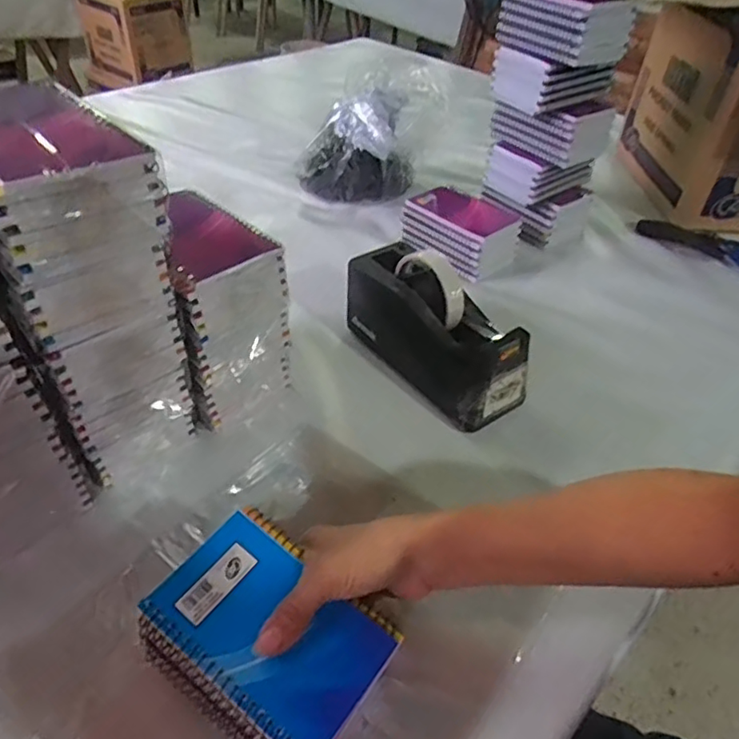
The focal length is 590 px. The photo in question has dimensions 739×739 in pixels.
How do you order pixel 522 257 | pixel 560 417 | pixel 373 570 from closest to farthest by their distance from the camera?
pixel 373 570 → pixel 560 417 → pixel 522 257

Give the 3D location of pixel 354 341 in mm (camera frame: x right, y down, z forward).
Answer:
(-16, -31, 641)

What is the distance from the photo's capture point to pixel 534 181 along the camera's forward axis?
74.2 centimetres

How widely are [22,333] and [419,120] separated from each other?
639 mm

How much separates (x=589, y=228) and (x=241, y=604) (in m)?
0.705

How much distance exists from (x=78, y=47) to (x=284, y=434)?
229.7cm

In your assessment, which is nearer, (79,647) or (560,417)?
(79,647)

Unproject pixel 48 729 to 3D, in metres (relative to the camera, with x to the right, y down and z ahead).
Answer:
(-0.192, 0.216, 0.352)

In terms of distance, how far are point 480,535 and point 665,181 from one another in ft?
2.410

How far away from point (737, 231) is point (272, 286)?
72.2 centimetres

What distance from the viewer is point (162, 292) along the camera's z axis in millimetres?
397

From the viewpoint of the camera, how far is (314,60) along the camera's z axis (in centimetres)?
128.1

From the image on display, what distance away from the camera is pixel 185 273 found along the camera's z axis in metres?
0.424

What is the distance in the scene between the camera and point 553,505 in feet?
1.163

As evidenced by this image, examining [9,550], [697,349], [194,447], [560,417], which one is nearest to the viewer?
[9,550]

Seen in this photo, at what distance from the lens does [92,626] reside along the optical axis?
15.71 inches

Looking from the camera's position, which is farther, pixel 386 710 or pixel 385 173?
pixel 385 173

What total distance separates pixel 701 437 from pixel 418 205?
417 mm

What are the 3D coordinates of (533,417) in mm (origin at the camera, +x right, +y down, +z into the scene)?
(164, 48, 589)

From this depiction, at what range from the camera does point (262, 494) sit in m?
0.489

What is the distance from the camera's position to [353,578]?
35.0 cm

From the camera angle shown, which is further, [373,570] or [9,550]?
[9,550]

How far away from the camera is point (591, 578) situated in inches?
14.17
